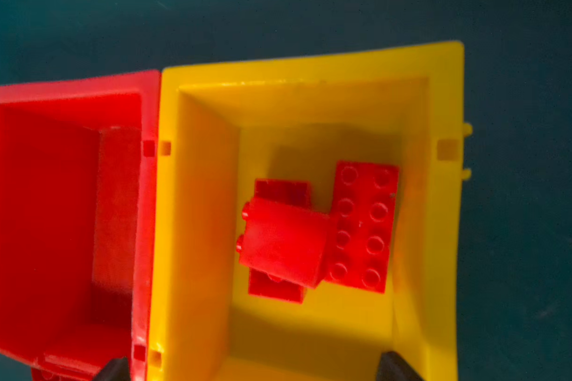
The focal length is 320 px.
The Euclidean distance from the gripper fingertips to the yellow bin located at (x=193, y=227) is 2.8 in.
